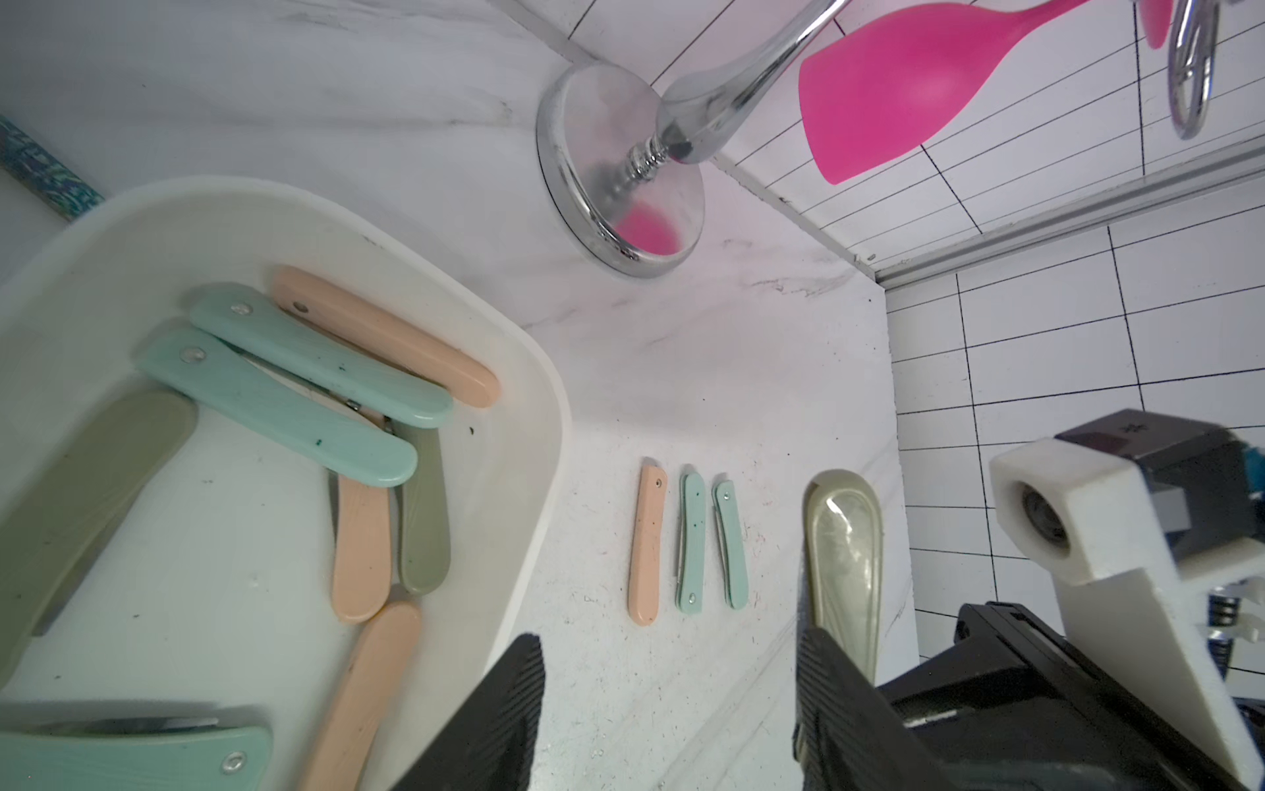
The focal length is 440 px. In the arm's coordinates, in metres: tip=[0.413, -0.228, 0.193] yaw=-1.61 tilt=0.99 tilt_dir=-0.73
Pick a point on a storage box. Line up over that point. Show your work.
Storage box: at (534, 383)
Spot straight below the gripper: (419, 572)
Gap right in the image ≈ 0.031 m
Gap up in the image ≈ 0.082 m
Image right, in the arm's axes = (cos(yaw), sin(yaw)) = (cos(-1.61), sin(-1.61)) = (-0.039, -0.999)
Image up, in the arm's axes = (-sin(yaw), cos(yaw)) = (0.999, -0.039)
Move = gap right × image right + gap up × image up = 0.031 × (-0.039, -0.999) + 0.082 × (0.999, -0.039) = (0.081, -0.034) m
Target = tip + move = (0.413, -0.228) + (0.081, -0.034) = (0.494, -0.262) m
Length of the move = √(0.081² + (-0.034)²) = 0.088 m
Already lined up (within 0.02 m)? 0.088 ≥ 0.02, so no
